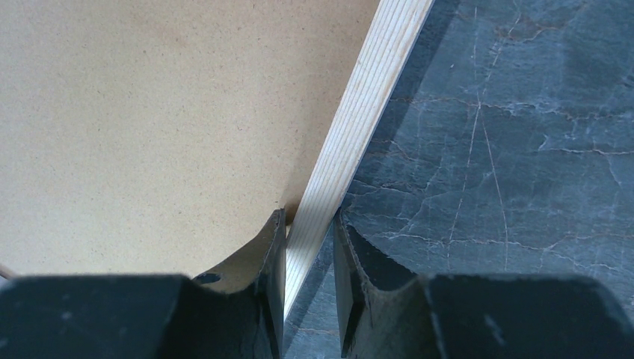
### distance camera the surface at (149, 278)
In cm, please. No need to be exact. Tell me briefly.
Close to 3 cm.

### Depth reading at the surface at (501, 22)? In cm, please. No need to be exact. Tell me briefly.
Depth: 11 cm.

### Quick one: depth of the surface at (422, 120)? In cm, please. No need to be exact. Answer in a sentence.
I'd say 13 cm.

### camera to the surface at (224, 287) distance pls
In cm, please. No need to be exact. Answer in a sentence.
I'd say 7 cm.

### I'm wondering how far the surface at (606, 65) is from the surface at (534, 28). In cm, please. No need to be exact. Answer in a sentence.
It comes to 3 cm.

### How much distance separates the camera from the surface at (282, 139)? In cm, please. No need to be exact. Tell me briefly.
Close to 14 cm.

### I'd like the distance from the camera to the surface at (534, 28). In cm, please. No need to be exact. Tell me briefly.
11 cm.

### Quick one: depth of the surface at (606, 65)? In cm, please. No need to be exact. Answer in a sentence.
Its depth is about 11 cm.

